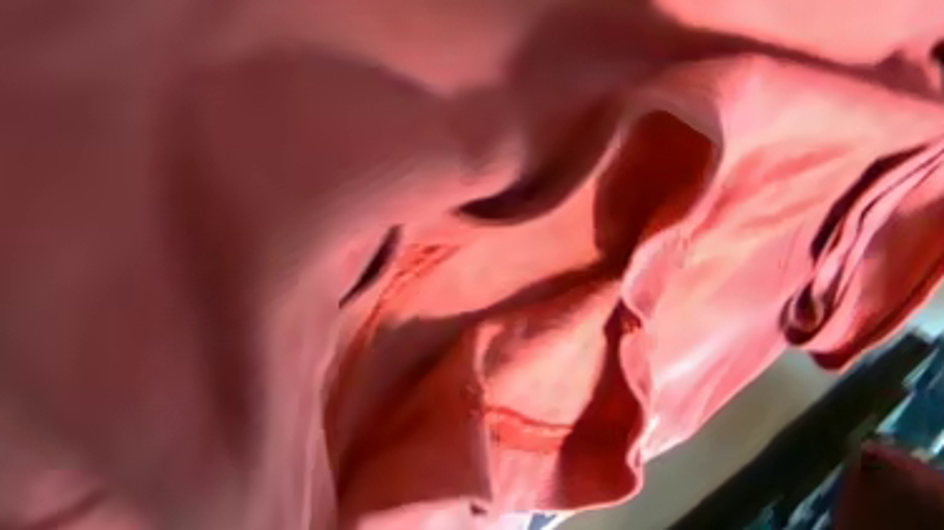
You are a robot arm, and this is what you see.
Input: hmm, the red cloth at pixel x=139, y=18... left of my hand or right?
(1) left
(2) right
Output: (1)
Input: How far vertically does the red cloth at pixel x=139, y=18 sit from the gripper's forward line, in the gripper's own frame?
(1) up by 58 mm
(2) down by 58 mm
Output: (1)
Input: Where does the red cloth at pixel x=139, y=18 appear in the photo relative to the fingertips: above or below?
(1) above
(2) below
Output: (1)
